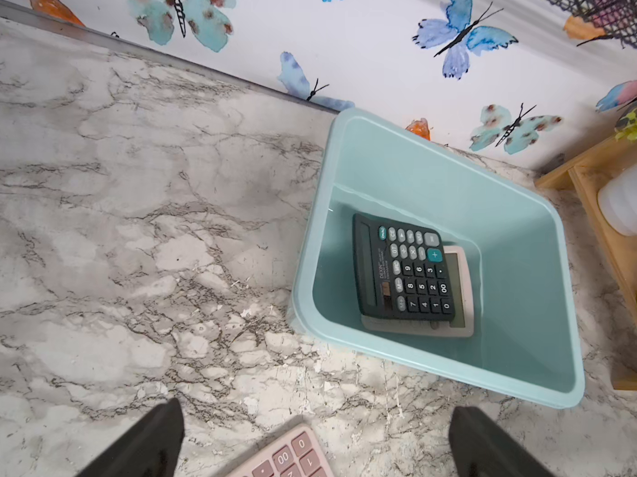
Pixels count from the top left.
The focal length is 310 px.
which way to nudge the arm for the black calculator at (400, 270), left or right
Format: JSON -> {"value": "right"}
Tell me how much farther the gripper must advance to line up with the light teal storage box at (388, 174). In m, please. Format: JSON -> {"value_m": 0.286}
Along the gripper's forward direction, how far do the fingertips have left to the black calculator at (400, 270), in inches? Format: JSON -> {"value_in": 10.1}
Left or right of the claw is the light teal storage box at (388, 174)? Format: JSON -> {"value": "right"}
